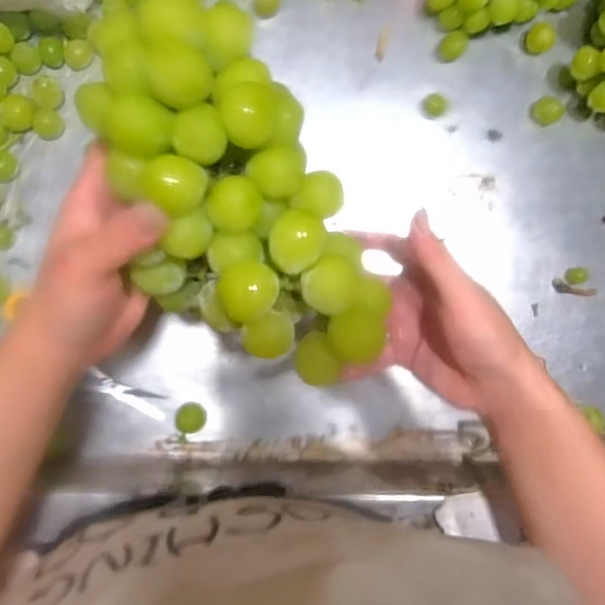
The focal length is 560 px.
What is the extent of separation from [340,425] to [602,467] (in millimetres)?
216

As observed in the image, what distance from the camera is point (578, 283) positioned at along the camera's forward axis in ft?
1.64

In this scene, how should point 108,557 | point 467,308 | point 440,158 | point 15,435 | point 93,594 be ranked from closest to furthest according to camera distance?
point 93,594 < point 108,557 < point 15,435 < point 467,308 < point 440,158

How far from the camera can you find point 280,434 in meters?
0.49

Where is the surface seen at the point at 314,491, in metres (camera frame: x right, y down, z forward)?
(0.007, 0.127, 0.410)

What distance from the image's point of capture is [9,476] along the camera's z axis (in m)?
0.28

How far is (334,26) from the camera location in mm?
497

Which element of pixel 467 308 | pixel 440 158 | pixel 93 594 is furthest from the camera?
pixel 440 158

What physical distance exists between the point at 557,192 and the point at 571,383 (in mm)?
170

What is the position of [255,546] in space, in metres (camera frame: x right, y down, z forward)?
(-0.019, 0.092, 0.229)

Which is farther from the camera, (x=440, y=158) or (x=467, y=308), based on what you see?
(x=440, y=158)

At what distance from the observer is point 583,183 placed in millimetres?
515

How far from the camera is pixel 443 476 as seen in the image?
17.55 inches

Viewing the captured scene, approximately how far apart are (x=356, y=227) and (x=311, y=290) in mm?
265

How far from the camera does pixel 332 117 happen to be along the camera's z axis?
496mm

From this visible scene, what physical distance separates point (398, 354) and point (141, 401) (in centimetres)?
22.1

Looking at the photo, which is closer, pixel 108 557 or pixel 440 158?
pixel 108 557

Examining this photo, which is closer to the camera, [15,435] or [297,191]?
[297,191]

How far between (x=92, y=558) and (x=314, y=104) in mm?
391

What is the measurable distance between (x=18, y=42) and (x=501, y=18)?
0.41 m

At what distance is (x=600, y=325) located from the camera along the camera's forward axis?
511 mm

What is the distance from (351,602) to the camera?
0.601 ft

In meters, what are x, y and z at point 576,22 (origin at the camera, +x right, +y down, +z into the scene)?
(0.249, -0.257, 0.498)
